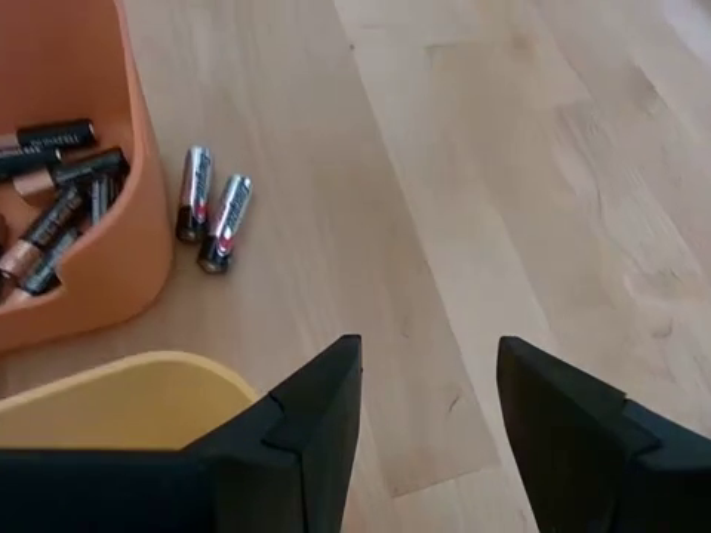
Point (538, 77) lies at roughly 11.8 inches from the camera.
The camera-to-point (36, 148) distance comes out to 9.5 inches.
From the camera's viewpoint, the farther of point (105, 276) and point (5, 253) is point (5, 253).
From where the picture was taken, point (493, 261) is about 9.3 inches away.
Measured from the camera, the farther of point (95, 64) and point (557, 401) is point (95, 64).
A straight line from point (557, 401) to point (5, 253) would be 9.4 inches long.
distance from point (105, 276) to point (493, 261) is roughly 6.6 inches
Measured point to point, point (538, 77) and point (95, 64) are 9.9 inches apart.
